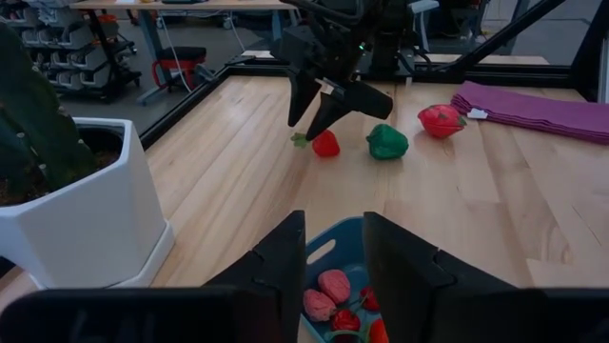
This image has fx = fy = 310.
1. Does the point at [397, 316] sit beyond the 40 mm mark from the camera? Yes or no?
yes
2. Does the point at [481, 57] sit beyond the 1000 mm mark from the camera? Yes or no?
no
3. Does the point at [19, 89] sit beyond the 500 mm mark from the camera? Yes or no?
no
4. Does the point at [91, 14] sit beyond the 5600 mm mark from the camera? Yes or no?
no
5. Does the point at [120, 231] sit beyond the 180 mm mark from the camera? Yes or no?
yes
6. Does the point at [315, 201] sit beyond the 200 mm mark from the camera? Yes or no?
yes
